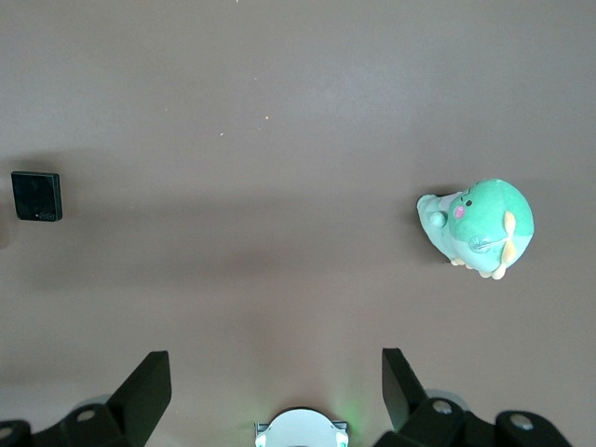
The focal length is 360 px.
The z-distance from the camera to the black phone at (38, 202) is 61 centimetres.
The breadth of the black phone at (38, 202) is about 8 centimetres.
